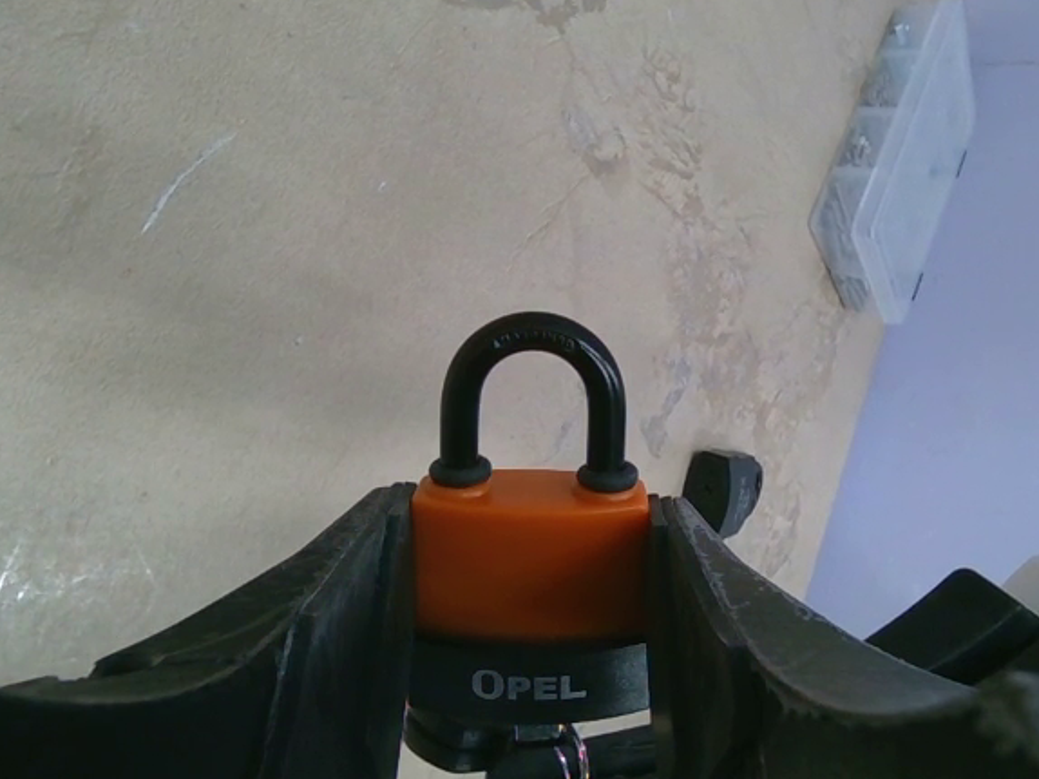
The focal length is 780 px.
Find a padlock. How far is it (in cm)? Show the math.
Location: (529, 533)
Edges: (527, 726), (531, 313)
Size in pixels = sqrt((531 - 527)^2 + (726 - 313)^2) = 413 px
Physical size: about 7.2 cm
Depth = focal length * physical size / size in pixels = 780 * 7.2 / 413 = 13.6 cm
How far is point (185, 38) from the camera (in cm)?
19.9
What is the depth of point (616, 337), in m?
0.382
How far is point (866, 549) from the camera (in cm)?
72.6
